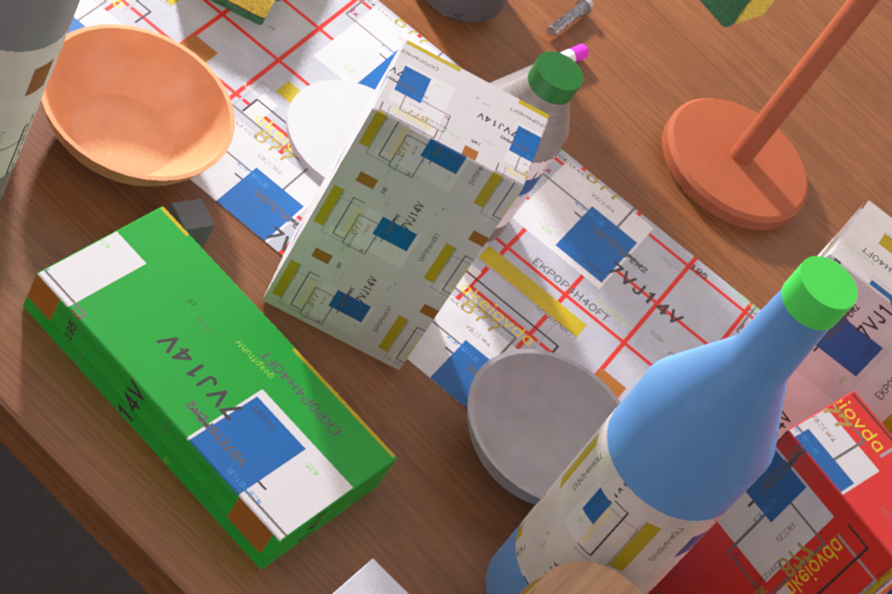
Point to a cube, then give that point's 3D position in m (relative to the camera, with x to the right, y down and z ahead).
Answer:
[193,219], at (-0.144, -0.044, 1.229)

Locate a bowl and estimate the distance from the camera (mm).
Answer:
[534, 417], 1264 mm

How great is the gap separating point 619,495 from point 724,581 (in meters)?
0.133

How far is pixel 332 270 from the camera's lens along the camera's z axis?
1206 mm

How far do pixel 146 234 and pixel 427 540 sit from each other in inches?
9.07

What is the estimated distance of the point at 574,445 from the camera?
1261 millimetres

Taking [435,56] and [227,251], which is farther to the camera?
[227,251]

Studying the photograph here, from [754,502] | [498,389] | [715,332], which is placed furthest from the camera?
[715,332]

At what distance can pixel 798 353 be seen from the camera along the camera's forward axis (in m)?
0.998

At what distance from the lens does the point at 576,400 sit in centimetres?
126.5

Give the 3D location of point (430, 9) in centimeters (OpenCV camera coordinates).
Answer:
(-1.0, -19.4, 145.0)

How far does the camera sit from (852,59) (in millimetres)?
1608

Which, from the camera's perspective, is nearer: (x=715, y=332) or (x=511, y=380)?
(x=511, y=380)

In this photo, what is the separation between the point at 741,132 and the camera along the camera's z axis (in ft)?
4.865

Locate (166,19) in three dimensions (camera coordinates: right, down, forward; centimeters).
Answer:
(-17.4, -17.3, 134.3)

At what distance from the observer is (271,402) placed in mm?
1158

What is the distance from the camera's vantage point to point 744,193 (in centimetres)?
144.6

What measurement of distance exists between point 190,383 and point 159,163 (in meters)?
0.176

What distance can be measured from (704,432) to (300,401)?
9.66 inches
